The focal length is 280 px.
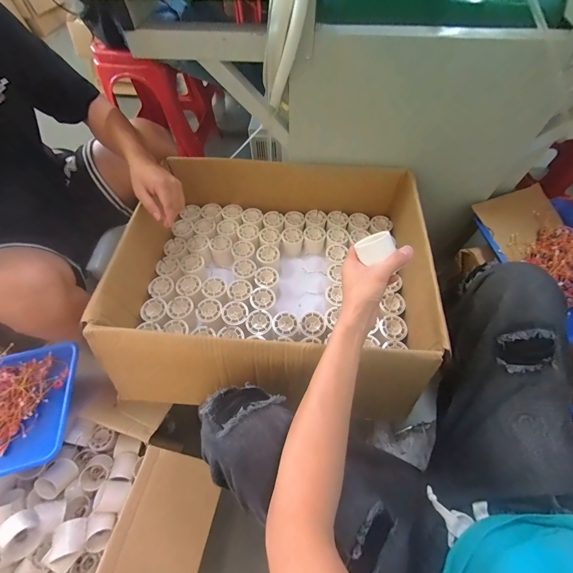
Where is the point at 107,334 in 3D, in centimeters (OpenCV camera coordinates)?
(-27.5, 7.4, 42.9)

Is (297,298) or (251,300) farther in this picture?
(297,298)

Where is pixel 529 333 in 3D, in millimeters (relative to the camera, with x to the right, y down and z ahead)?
(347, 67, 398)

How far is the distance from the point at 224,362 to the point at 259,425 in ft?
0.479

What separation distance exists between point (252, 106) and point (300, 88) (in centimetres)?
9.8

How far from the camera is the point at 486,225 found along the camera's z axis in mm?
646

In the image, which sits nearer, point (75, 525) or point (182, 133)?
point (75, 525)

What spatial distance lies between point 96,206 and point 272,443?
2.559ft

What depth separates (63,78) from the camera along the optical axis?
1.874ft

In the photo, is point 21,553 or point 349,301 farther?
point 21,553

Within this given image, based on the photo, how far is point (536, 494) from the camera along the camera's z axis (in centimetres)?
36.7

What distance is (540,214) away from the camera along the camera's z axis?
0.667 meters

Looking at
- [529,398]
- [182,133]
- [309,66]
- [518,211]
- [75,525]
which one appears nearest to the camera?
[529,398]

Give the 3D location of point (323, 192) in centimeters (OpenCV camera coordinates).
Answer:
(9.3, -24.1, 71.3)

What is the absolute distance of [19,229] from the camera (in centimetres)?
67.5

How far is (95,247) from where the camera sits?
2.497 ft

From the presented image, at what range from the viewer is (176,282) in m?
0.629

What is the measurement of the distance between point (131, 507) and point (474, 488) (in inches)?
22.88

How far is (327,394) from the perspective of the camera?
0.317 metres

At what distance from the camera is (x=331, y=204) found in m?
0.759

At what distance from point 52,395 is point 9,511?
8.89 inches

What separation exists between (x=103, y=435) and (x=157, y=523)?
0.859ft

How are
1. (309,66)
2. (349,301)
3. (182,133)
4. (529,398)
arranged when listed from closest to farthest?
(349,301) < (529,398) < (309,66) < (182,133)
